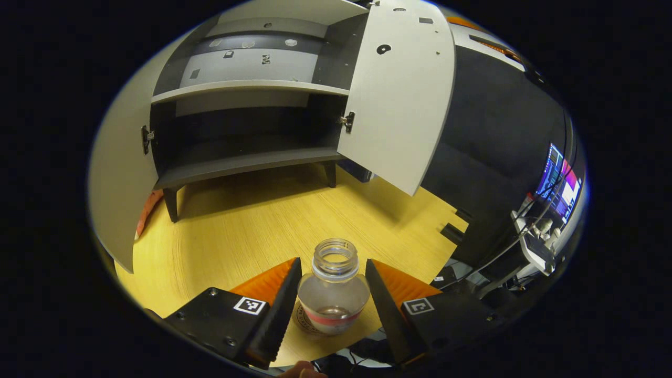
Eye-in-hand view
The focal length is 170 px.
(1) Checking: how far is pixel column 260, row 167 from the yellow table at pixel column 252, row 226 (cm)? Number only.
Solution: 12.7
(2) Using depth, how far is pixel column 359, row 116 from the grey cabinet at pixel column 242, row 163 (cm)? Number only.
Solution: 25.7
(3) Work out how far the yellow table at pixel column 252, row 226 is from the camera's viewpoint. Measure in cm. Number only.
Solution: 28.7
(4) For this image, determine the depth of the grey cabinet at pixel column 242, row 163. Measure in cm. Number only.
Solution: 28.5
(5) Which is closer to where the photo was taken from, pixel column 229, row 159 or pixel column 254, row 186?
Solution: pixel column 229, row 159
(6) Could you estimate how far pixel column 260, row 167 is from the camera (cm)? Number only.
Solution: 29.5
(7) Let me know how far beyond pixel column 359, row 116 pixel column 342, row 157 sits along the viewing direction. Measure in cm. Number only.
Solution: 7.9
(8) Measure pixel column 292, row 207 to pixel column 342, row 157, straight line. Measure in cm. Number only.
Solution: 17.4
